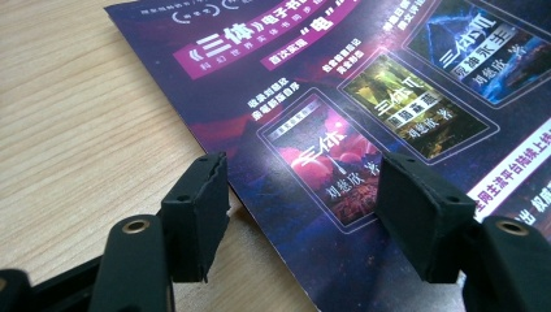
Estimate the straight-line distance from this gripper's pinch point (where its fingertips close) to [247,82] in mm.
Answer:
54

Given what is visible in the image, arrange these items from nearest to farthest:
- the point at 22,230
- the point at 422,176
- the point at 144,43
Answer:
the point at 422,176 → the point at 22,230 → the point at 144,43

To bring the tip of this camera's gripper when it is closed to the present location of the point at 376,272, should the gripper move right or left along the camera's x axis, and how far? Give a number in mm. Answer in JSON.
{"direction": "right", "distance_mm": 21}

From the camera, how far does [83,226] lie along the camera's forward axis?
10.7cm

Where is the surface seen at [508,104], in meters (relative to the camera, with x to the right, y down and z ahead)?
(0.095, -0.021, 0.114)

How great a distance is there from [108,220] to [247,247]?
5.6 cm

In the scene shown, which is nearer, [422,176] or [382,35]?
[422,176]

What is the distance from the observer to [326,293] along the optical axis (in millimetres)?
82

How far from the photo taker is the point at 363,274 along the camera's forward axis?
85 mm

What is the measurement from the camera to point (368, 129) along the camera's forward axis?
0.11 m

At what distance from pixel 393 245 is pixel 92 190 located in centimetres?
11.7

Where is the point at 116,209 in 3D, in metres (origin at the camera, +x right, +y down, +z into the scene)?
(-0.064, 0.021, 0.111)

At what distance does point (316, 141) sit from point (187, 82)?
7.0 cm

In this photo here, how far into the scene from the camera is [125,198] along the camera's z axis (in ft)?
0.38

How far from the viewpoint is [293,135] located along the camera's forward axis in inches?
4.45

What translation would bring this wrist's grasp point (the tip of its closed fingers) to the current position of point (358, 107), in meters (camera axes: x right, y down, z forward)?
(0.026, -0.029, 0.009)

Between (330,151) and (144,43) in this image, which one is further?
(144,43)

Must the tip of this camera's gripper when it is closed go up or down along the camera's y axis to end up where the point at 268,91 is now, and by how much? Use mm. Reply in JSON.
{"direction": "up", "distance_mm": 38}

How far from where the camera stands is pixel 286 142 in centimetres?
11.1

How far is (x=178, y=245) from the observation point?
69 mm

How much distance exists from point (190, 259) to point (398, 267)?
6.1cm

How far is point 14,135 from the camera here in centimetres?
13.0

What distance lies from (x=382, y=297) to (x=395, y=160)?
40mm

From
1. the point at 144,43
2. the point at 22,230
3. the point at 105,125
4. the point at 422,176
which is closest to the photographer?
the point at 422,176

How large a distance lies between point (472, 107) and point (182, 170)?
0.12 meters

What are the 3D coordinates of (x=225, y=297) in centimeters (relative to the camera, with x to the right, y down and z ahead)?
(-1.7, 4.7, 9.5)

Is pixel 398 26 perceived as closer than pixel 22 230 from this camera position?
No
